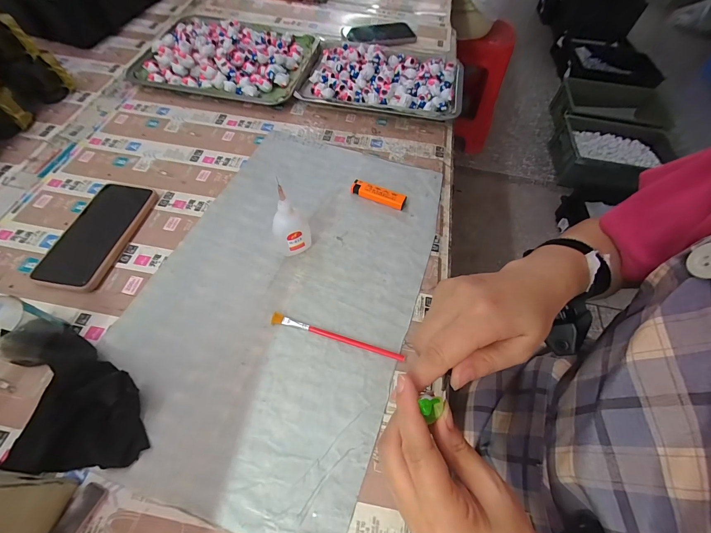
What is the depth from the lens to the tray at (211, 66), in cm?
60.4
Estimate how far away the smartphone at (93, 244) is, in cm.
39.8
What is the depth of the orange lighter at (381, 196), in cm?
44.7
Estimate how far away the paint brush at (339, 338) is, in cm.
33.4
